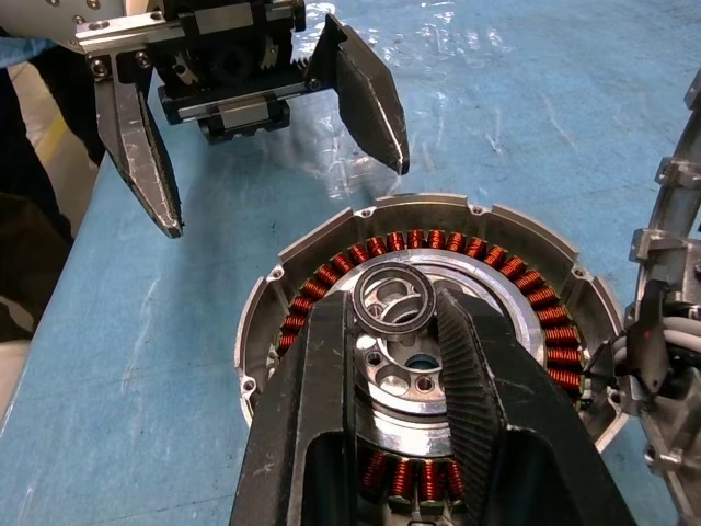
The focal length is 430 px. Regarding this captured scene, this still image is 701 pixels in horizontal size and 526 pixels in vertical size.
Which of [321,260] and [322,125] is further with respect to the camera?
[322,125]

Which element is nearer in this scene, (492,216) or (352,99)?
(492,216)

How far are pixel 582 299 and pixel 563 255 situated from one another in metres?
0.012

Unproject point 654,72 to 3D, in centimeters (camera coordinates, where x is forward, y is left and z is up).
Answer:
(23.1, -16.7, 10.5)

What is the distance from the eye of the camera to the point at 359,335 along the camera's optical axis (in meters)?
0.104

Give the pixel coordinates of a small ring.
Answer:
(372,288)

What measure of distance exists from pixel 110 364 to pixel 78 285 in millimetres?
47

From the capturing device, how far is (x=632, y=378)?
7.8 centimetres

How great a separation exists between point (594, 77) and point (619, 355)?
21.1 centimetres

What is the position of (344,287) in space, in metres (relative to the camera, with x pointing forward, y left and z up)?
(0.113, 0.000, -0.006)

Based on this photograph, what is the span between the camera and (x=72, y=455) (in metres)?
0.133

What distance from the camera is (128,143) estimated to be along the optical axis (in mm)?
126

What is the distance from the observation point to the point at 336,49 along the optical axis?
16.0 cm

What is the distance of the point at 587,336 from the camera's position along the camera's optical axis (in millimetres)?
106

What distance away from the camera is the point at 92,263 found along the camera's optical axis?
0.604ft

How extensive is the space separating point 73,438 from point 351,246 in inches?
4.22

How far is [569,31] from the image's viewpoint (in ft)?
0.888
